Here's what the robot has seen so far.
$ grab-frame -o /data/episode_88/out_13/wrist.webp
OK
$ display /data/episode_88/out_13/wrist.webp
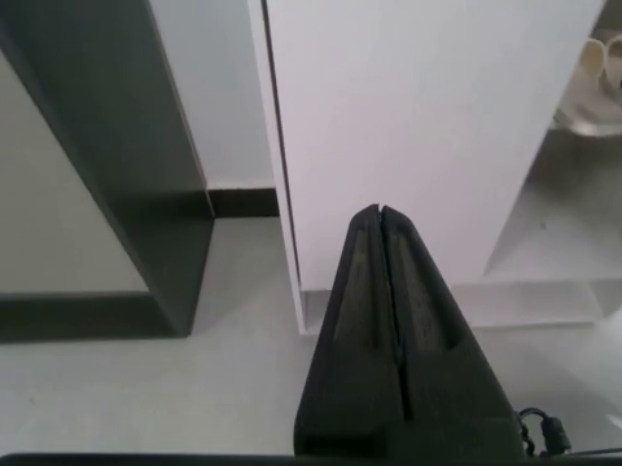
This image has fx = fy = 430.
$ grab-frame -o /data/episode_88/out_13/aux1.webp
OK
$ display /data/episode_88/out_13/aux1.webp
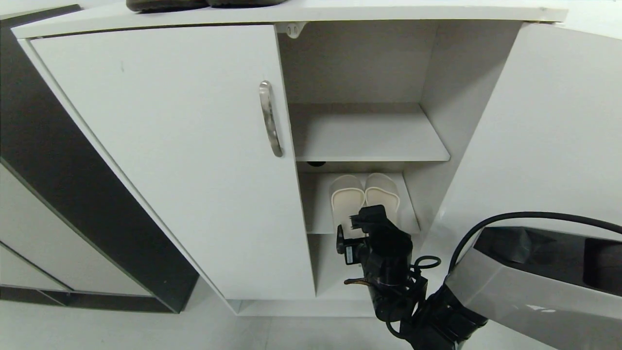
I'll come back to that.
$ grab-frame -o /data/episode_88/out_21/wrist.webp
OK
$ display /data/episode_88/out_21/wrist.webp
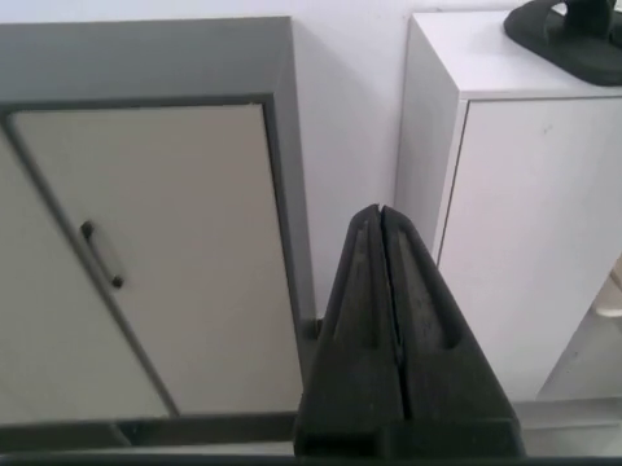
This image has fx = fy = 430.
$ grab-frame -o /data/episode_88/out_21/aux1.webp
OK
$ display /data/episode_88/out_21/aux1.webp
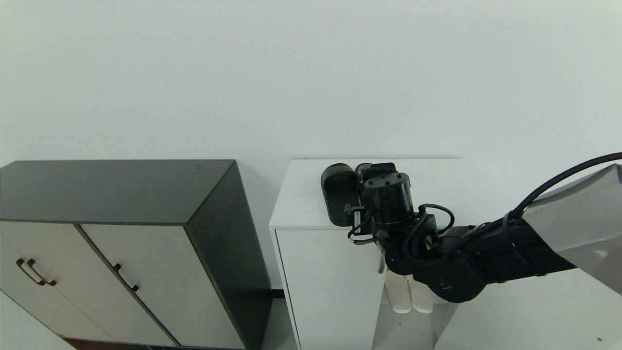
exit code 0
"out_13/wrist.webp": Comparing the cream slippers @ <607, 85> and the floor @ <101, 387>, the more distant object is the floor.
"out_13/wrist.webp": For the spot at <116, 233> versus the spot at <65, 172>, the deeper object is the spot at <116, 233>.
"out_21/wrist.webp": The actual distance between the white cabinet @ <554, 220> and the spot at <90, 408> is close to 79.1 cm.
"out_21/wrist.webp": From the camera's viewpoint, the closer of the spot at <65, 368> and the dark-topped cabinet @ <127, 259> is the dark-topped cabinet @ <127, 259>.
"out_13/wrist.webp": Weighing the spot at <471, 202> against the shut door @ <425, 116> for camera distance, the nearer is the shut door @ <425, 116>.
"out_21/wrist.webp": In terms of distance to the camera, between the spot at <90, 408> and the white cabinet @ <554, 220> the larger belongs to the spot at <90, 408>.
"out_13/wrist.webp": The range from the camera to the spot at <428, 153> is 39.2 cm.
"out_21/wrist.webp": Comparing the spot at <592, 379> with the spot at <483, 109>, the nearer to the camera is the spot at <483, 109>.
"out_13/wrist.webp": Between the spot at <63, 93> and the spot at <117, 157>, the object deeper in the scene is the spot at <117, 157>.
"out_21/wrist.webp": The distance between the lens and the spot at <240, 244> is 50.8 cm.
